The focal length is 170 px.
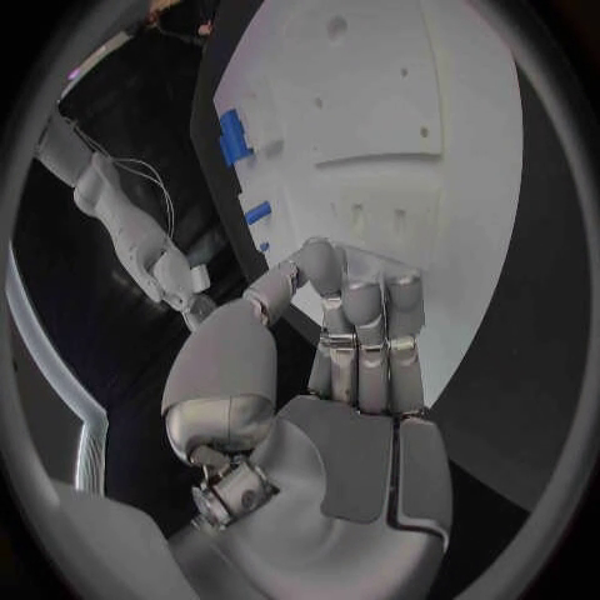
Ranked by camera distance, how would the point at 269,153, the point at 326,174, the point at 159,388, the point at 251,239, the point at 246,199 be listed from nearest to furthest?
the point at 326,174
the point at 269,153
the point at 246,199
the point at 251,239
the point at 159,388

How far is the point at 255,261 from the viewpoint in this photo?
0.499m

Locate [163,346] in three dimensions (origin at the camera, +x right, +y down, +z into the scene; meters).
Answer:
(-1.191, 0.326, 1.141)

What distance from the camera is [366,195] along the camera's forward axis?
12.1cm

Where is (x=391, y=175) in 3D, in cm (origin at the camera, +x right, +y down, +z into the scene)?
(6.5, -7.2, 10.3)

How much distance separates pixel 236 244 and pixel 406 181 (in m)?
0.587

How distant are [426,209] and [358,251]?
75 mm

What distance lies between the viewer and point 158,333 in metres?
1.076

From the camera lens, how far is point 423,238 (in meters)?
0.102

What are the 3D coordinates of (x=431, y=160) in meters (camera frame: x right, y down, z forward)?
(0.081, -0.070, 0.076)

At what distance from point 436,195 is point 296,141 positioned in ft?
0.452

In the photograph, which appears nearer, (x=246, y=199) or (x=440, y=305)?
(x=440, y=305)

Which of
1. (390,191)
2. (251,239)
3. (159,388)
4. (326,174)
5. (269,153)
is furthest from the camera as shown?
(159,388)

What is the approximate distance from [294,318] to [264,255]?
15.7cm

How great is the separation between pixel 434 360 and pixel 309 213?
197 millimetres

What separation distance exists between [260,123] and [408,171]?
0.524 ft

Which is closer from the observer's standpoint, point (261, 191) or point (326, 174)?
point (326, 174)

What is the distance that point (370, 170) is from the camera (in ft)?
0.371

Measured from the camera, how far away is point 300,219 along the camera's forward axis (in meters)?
0.214

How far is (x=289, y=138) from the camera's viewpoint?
153mm

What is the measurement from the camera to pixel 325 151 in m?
0.126

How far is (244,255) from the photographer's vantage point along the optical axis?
571 mm

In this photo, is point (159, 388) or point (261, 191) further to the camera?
point (159, 388)
